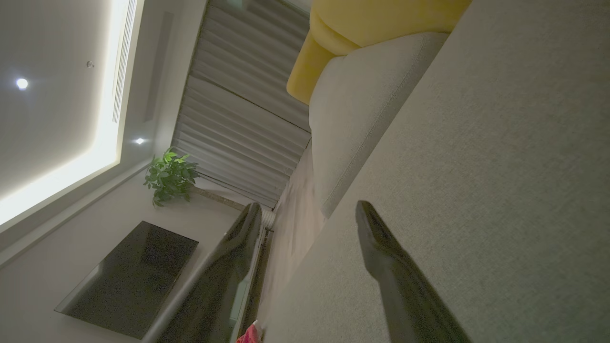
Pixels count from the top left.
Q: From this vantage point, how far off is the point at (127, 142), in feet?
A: Roughly 10.8 ft from the viewpoint.
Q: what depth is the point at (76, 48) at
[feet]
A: The camera is 6.7 ft from the point at (76, 48).
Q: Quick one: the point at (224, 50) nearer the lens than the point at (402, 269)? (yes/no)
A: no
